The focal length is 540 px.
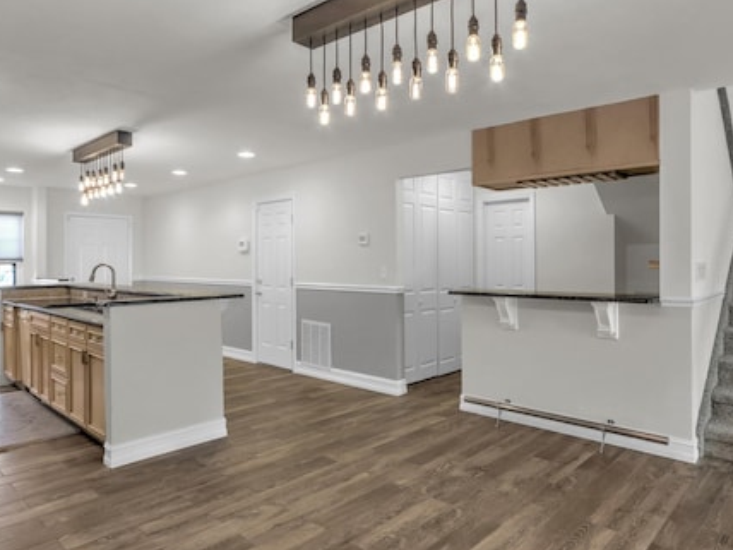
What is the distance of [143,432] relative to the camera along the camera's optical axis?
12.4ft

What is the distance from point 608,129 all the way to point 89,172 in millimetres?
5018

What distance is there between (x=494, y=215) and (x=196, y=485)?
4702mm

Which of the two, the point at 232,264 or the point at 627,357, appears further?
the point at 232,264

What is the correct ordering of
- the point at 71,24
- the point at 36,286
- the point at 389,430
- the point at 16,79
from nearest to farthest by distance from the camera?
the point at 71,24 < the point at 16,79 < the point at 389,430 < the point at 36,286

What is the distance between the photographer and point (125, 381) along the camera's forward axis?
3.72m

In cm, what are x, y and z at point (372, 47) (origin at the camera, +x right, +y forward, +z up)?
(4, 289, 124)

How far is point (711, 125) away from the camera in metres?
3.80

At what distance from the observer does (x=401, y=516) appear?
2.83 meters

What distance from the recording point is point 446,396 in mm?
5223

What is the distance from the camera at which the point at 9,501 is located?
3155 mm

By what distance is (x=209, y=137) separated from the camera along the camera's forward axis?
498cm

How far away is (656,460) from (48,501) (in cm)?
366

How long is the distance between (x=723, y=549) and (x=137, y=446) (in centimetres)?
340

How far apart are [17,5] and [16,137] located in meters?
3.03

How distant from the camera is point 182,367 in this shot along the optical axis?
157 inches

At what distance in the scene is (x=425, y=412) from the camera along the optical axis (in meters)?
4.71

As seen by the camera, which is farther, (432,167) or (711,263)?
(432,167)

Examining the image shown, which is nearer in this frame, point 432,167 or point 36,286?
point 432,167

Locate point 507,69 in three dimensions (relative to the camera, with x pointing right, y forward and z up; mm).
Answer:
(838, 3095, 1215)

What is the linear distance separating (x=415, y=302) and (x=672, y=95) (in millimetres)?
3074

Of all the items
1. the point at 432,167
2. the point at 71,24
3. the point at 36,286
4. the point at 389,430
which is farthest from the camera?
the point at 36,286

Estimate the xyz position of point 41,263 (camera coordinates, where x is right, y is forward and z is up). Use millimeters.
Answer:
(-4766, 8296, 193)
